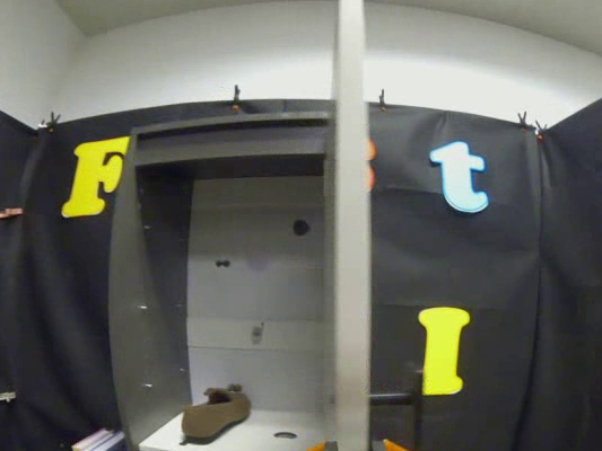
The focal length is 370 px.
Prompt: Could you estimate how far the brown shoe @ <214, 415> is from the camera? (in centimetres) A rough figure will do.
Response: 52

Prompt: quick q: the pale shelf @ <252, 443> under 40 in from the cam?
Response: yes

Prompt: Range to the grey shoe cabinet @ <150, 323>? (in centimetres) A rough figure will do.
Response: 60

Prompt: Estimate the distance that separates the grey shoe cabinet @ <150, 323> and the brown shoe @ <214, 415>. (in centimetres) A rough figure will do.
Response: 21

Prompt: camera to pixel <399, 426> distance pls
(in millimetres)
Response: 844

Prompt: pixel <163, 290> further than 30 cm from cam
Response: yes

